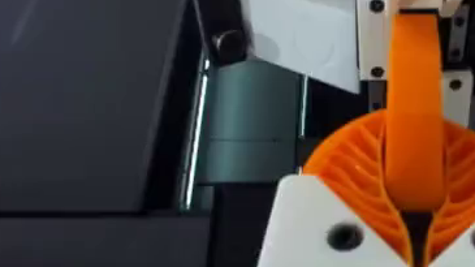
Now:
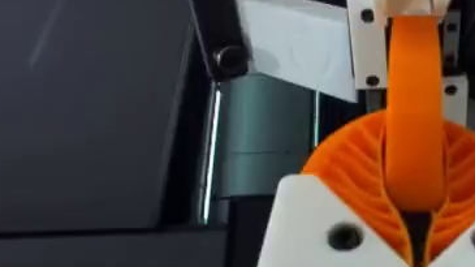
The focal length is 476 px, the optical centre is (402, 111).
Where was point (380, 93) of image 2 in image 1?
[383, 86]
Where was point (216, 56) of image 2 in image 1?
[216, 40]
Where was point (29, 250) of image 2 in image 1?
[7, 231]
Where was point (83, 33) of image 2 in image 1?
[69, 11]
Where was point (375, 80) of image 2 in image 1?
[380, 71]
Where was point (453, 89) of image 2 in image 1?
[458, 83]
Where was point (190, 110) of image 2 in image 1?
[177, 94]
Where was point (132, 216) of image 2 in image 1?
[114, 200]
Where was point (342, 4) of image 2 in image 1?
out of view
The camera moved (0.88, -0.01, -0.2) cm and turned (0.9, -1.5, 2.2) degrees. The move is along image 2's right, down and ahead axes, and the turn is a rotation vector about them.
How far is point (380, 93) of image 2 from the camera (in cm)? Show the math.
Match in image 1: (383, 86)
Lens distortion: small
Without the rotation = (383, 86) rotated by (-0.9, 1.5, -2.2) degrees = (395, 94)
Shift in x = 395 - 380 = 15 px
Pixels from centre = 395 - 402 = -7 px
Depth = (focal length * move right - pixels from centre * move ahead) / shift = (476 * 0.88 - (-7) * (-0.2)) / 15 = (418.88 - 1.4) / 15 = 417.48 / 15 = 27.8 cm
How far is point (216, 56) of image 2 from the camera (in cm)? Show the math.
Match in image 1: (216, 40)
Lens distortion: small
Without the rotation = (216, 40) rotated by (-0.9, 1.5, -2.2) degrees = (228, 55)
Shift in x = 228 - 216 = 12 px
Pixels from centre = 228 - 402 = -174 px
Depth = (focal length * move right - pixels from centre * move ahead) / shift = (476 * 0.88 - (-174) * (-0.2)) / 12 = (418.88 - 34.8) / 12 = 384.08 / 12 = 32.0 cm
